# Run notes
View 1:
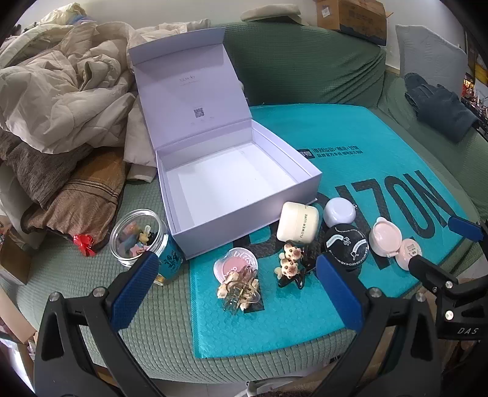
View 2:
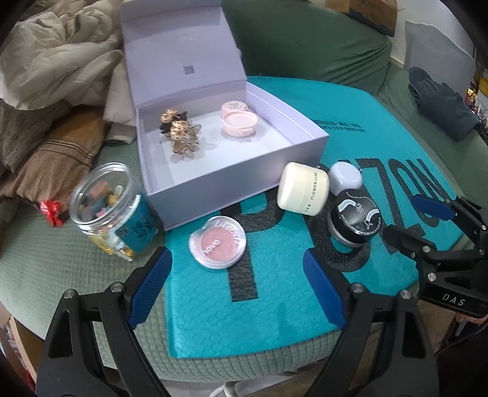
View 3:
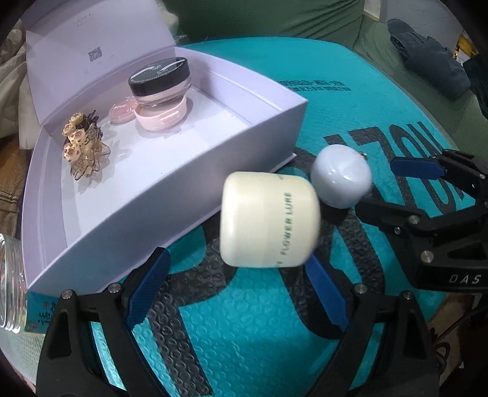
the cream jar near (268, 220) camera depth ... 8.5 cm
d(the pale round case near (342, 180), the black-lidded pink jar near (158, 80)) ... 18.0 cm
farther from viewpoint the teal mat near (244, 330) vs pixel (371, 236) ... pixel (371, 236)
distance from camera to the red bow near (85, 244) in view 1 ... 23.8 cm
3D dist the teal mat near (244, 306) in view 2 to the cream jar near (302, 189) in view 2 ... 12.2 cm
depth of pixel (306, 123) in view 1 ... 46.6 cm
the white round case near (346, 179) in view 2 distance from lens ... 20.4 cm
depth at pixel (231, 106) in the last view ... 17.8 cm
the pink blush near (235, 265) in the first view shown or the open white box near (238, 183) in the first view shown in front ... the pink blush
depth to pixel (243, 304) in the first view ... 18.7 cm
